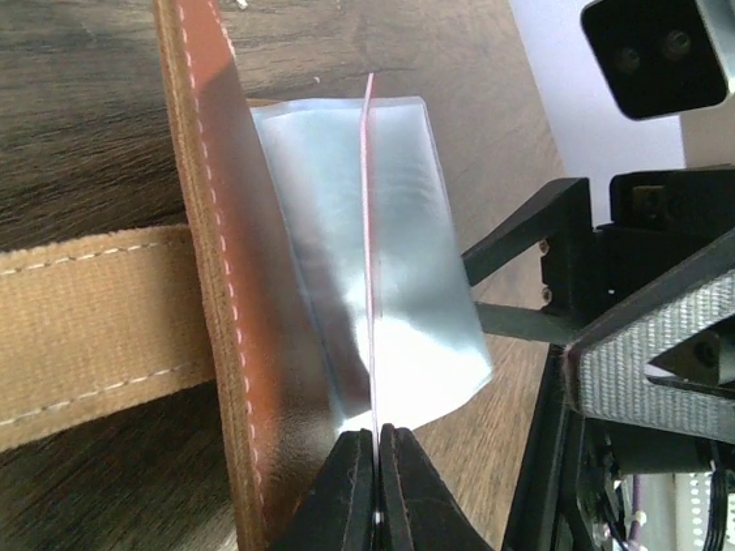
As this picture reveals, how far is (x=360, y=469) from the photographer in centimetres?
7.5

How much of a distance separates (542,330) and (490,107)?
0.216 m

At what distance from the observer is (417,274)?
0.155m

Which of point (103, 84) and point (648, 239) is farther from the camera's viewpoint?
point (648, 239)

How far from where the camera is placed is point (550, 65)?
1.806 feet

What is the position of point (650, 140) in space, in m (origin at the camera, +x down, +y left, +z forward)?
(-0.145, -0.305, 0.541)

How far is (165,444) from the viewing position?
0.099 m

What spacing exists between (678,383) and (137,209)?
0.392 feet

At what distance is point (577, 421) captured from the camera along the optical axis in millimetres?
322

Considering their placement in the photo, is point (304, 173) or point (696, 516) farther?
point (696, 516)

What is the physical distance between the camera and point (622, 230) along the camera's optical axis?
7.48 inches

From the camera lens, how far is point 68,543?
0.081 meters

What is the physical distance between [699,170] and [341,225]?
11.0cm

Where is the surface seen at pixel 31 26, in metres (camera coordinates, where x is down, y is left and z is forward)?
(-0.047, 0.063, 0.096)

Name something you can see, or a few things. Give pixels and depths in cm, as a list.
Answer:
- brown leather cover [212, 204]: 8.5 cm

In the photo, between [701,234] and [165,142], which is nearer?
[165,142]

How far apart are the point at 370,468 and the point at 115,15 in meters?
0.109

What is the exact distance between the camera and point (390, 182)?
156 mm
